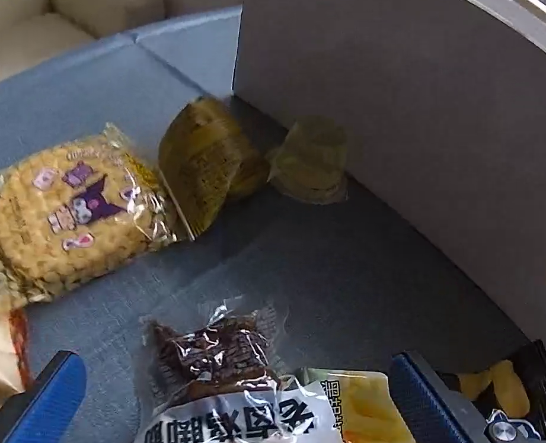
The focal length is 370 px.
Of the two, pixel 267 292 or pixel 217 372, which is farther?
pixel 267 292

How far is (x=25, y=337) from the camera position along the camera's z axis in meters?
0.110

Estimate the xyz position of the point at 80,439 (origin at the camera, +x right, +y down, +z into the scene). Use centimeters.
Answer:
(-6.8, 7.9, 10.1)

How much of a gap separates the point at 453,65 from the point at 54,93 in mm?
242

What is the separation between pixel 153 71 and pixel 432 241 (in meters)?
0.217

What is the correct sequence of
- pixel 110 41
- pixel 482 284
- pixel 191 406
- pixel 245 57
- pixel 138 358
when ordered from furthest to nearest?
pixel 110 41, pixel 245 57, pixel 482 284, pixel 138 358, pixel 191 406

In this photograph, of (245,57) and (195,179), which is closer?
(195,179)

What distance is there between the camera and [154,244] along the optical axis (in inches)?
5.73

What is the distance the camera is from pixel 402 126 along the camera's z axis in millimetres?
164

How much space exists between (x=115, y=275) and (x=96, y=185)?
0.041m

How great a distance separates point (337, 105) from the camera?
0.603 feet

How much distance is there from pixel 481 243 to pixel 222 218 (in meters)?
0.132

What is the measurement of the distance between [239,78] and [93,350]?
18.0cm

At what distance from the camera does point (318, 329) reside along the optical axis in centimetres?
14.8

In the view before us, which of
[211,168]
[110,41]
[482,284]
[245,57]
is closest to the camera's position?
[211,168]

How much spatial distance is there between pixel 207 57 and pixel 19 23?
3.352ft

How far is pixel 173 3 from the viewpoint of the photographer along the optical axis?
0.660 metres

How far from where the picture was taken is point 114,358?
4.84 inches

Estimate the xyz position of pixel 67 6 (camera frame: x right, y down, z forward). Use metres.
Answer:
(-0.580, -0.659, 0.815)

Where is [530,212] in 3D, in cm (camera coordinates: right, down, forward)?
(11.8, -0.6, 13.6)

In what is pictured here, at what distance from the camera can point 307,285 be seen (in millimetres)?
159

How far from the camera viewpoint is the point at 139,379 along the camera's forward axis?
12.0 cm
